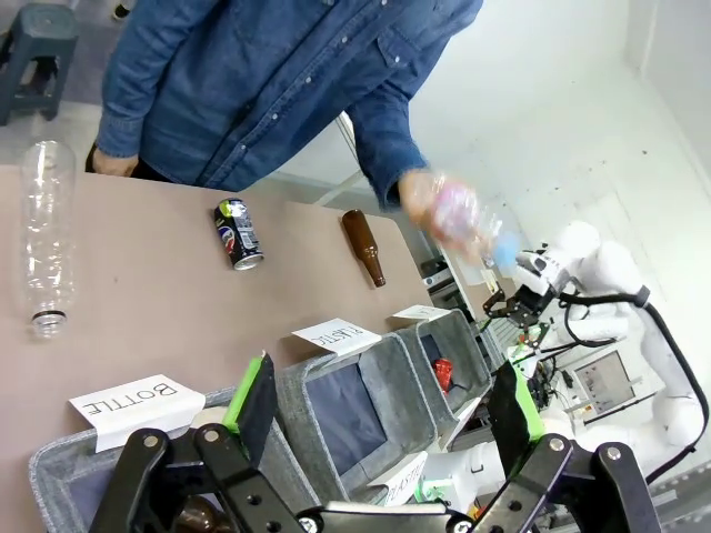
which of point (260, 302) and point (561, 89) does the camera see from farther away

point (561, 89)

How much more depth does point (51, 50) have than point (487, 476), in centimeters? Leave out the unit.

13.9

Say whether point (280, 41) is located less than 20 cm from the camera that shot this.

No.

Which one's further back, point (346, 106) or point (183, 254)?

point (346, 106)

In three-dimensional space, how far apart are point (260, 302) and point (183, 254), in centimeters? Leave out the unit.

15.1

